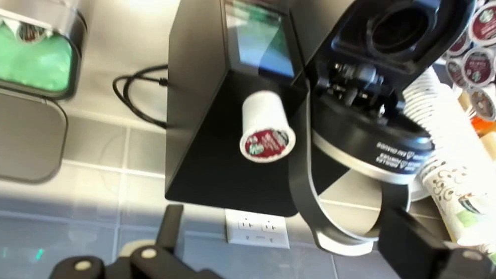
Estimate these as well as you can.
Can u tell how long the white pod at (266, 124) is
A. 116 mm
B. 64 mm
C. 378 mm
D. 209 mm
=> B
Give your best guess for how wide the white pod at (266, 124) is.
A. 15 mm
B. 25 mm
C. 67 mm
D. 41 mm
=> D
